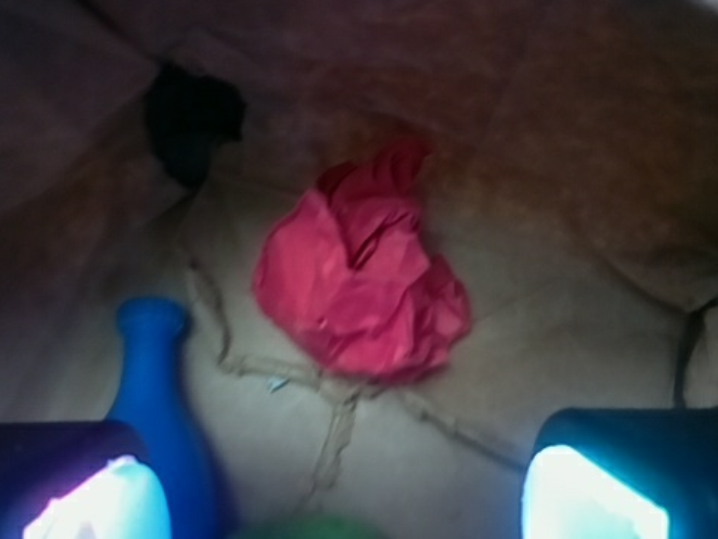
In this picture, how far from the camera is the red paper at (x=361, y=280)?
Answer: I'd estimate 10.2 cm.
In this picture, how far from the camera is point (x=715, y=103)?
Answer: I'd estimate 8.5 cm.
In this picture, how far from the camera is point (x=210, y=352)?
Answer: I'd estimate 13.7 cm.
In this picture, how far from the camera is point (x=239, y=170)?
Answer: I'd estimate 14.8 cm.
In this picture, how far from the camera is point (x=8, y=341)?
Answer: I'd estimate 12.4 cm.
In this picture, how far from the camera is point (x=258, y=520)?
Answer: I'd estimate 12.6 cm.
